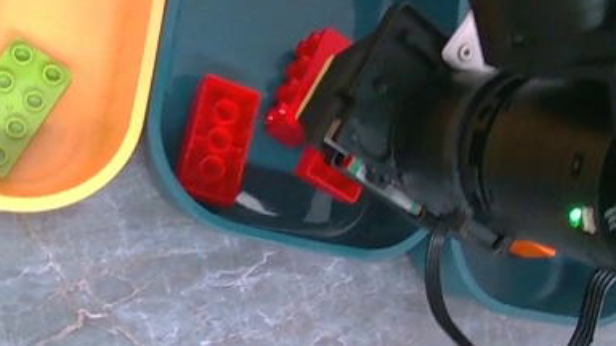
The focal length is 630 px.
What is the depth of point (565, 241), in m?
0.176
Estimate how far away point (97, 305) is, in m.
0.326
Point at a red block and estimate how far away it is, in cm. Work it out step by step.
Location: (218, 135)
Edge pixels: (187, 134), (248, 148)
Size in pixels = sqrt((248 - 187)^2 + (148 - 134)^2) = 63 px
Actual size: about 3.4 cm
Depth = focal length * actual size / size in pixels = 630 * 3.4 / 63 = 34.0 cm
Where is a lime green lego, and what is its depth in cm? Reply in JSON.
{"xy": [26, 84], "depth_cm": 30.5}
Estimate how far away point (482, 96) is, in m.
0.208
